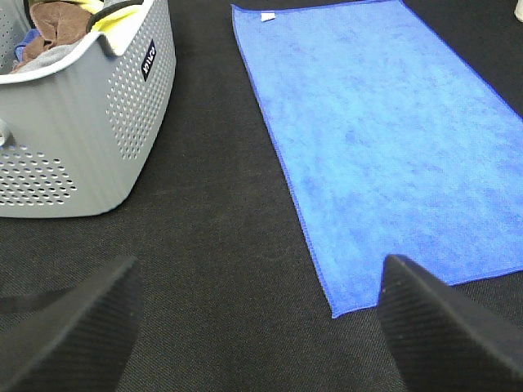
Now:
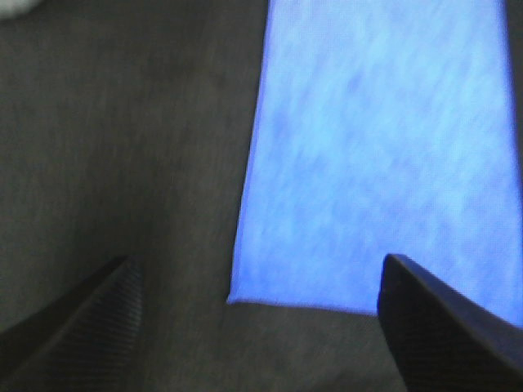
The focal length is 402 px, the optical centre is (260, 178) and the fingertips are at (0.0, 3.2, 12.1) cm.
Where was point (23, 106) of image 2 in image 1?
[146, 249]
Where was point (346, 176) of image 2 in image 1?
[379, 196]
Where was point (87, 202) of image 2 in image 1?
[205, 289]
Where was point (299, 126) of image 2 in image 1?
[324, 180]
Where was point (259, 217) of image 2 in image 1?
[326, 250]
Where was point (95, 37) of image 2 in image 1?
[170, 195]
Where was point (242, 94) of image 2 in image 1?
[274, 181]
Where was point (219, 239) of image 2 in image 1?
[305, 279]
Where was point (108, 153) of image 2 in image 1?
[205, 254]
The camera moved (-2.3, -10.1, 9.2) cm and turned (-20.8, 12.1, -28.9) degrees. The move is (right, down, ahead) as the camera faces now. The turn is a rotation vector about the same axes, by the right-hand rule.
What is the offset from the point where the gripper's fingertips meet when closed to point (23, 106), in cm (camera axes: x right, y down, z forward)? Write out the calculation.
Same point in image 1: (146, 249)
Lens distortion: small
Corrected for the turn = (146, 249) rotated by (20.8, -12.1, 28.9) degrees = (60, 11)
Disparity in y = 11 - 106 = -95 px
Pixels from centre = 11 - 178 = -167 px
Depth = (focal length * move down - pixels from centre * move ahead) / disparity = (402 * (-10.1) - (-167) * 9.2) / (-95) = (-4060.2 - (-1536.4)) / (-95) = -2523.8 / (-95) = 26.6 cm
Right of the camera ~ -15.5 cm
Down from the camera ~ -4.7 cm
From the fingertips = (right, down, depth) - fingertips = (-15.5, -4.7, 26.6) - (0.0, 3.2, 12.1) = (-15.5, -7.9, 14.5) cm
If I closed now, would that point be between the fingertips? no
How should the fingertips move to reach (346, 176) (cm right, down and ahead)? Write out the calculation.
Same point in image 1: (379, 196)
Lens distortion: small
Corrected for the turn = (379, 196) rotated by (20.8, -12.1, 28.9) degrees = (309, 89)
Disparity in y = 89 - 176 = -87 px
Pixels from centre = 89 - 178 = -89 px
Depth = (focal length * move down - pixels from centre * move ahead) / disparity = (402 * (-10.1) - (-89) * 9.2) / (-87) = (-4060.2 - (-818.8)) / (-87) = -3241.4 / (-87) = 37.3 cm
Right of the camera = (x - centre x) * depth / focal length = (346 - 260) * 37.3 / 402 = 8.0 cm
Down from the camera = (y - centre y) * depth / focal length = (176 - 178) * 37.3 / 402 = -0.2 cm
From the fingertips = (right, down, depth) - fingertips = (8.0, -0.2, 37.3) - (0.0, 3.2, 12.1) = (8.0, -3.4, 25.2) cm
If I closed now, would that point be between the fingertips? no
